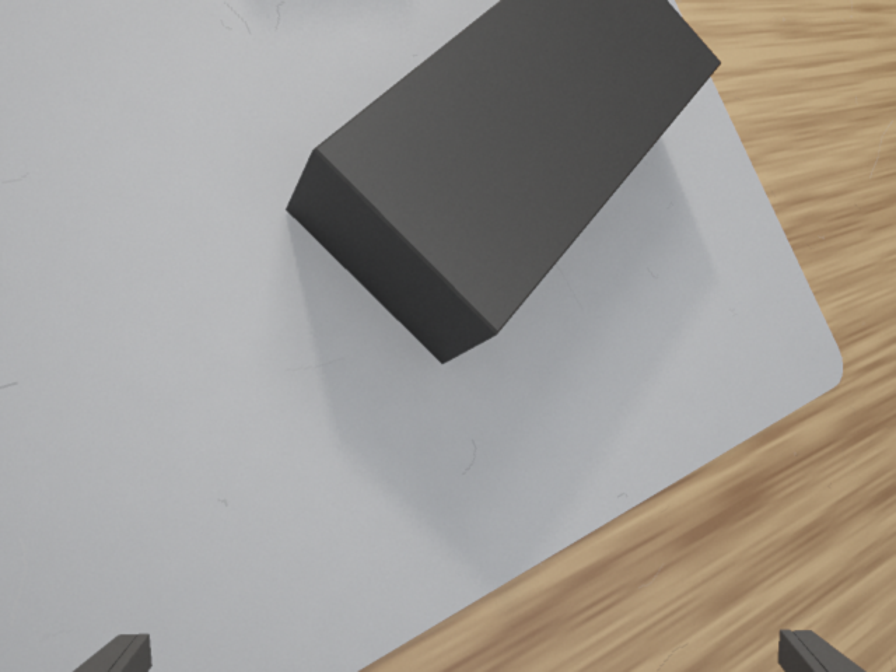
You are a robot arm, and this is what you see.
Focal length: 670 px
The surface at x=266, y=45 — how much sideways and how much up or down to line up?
left by 0.064 m and up by 0.135 m
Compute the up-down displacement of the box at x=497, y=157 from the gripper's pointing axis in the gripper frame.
up by 0.095 m
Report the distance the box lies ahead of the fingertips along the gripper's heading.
0.099 m
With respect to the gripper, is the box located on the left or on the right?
right
